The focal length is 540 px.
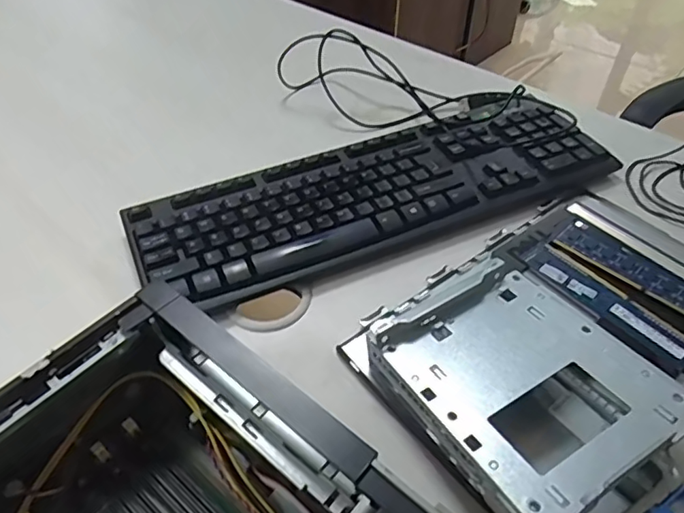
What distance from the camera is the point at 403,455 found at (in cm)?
34.2

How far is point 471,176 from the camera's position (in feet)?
1.639

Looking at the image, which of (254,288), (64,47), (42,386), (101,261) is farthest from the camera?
(64,47)

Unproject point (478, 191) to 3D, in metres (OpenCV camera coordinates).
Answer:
(0.121, -0.058, 0.485)

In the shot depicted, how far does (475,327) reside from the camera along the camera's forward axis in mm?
360

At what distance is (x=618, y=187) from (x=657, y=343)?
7.64 inches

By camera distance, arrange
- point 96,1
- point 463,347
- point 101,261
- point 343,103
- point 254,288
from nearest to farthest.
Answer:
1. point 463,347
2. point 254,288
3. point 101,261
4. point 343,103
5. point 96,1

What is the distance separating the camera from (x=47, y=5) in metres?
0.881

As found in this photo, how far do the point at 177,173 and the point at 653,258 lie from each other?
0.446m

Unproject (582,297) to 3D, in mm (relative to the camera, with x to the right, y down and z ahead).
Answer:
(176, 30, 402)

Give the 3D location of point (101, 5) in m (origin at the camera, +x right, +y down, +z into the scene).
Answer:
(-0.386, -0.402, 0.862)

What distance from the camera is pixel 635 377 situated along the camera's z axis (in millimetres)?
318

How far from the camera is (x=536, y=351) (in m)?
0.344

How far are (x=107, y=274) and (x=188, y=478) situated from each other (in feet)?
0.668

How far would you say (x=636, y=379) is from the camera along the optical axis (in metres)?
0.317

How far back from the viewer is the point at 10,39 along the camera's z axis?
80.4cm

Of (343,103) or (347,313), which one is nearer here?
(347,313)

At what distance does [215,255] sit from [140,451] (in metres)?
0.157

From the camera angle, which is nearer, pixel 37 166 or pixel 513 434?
pixel 513 434

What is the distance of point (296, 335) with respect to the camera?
1.341 feet

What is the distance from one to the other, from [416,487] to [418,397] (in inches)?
2.14

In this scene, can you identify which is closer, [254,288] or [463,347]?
[463,347]

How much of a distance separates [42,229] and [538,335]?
16.94 inches
